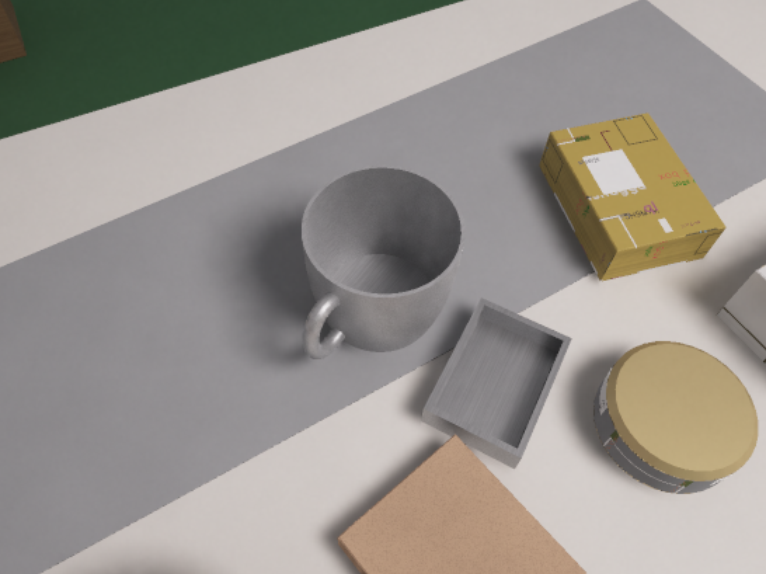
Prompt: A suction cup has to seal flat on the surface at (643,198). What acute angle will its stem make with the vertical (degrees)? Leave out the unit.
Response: 0

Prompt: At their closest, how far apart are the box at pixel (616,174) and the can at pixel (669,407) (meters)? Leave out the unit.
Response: 0.062

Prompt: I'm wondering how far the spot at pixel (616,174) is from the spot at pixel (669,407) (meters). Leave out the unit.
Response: 0.170

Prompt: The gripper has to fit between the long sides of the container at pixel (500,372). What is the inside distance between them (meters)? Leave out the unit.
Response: 0.054

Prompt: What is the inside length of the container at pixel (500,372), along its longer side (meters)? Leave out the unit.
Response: 0.079

